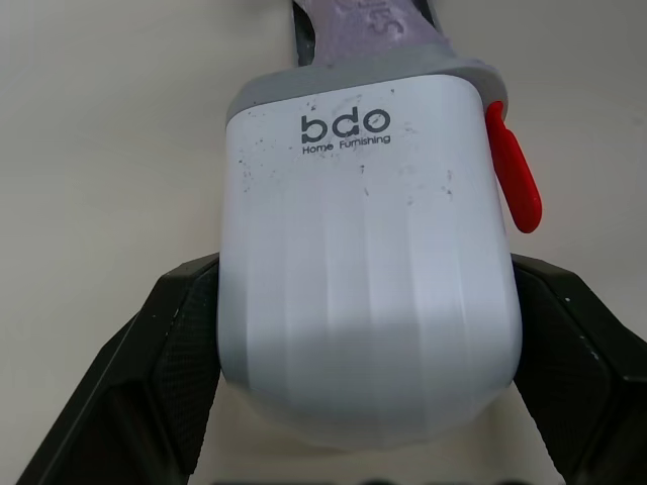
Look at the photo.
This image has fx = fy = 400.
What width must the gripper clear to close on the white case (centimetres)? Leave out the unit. 5.7
